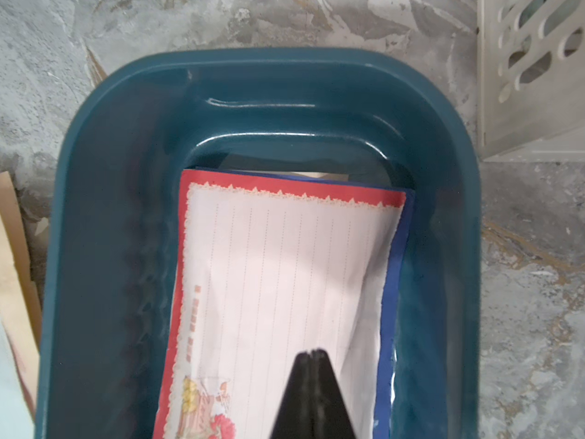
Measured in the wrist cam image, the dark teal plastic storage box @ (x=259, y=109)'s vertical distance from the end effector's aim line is 5.2 cm up.
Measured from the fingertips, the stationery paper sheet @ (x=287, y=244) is 6.9 cm away.
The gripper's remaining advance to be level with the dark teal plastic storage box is 10.2 cm.
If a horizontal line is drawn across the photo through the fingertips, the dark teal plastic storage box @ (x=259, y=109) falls above it.
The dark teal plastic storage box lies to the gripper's left.
